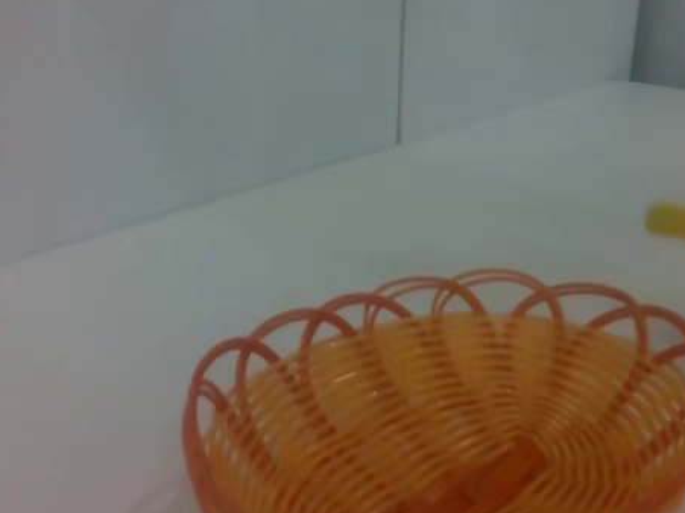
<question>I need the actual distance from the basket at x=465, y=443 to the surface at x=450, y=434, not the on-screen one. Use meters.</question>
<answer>As the crow flies, the basket at x=465, y=443 to the surface at x=450, y=434 is 0.006 m.</answer>
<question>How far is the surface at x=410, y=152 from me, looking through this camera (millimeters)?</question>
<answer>In this image, the depth of the surface at x=410, y=152 is roughly 662 mm.</answer>
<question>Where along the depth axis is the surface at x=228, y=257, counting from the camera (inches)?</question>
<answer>The surface at x=228, y=257 has a depth from the camera of 18.8 in.</answer>
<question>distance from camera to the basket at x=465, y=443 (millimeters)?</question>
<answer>The basket at x=465, y=443 has a depth from the camera of 311 mm.</answer>
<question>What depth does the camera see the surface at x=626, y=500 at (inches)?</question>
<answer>The distance between the lens and the surface at x=626, y=500 is 11.1 in.</answer>
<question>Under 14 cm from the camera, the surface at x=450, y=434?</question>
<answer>no</answer>
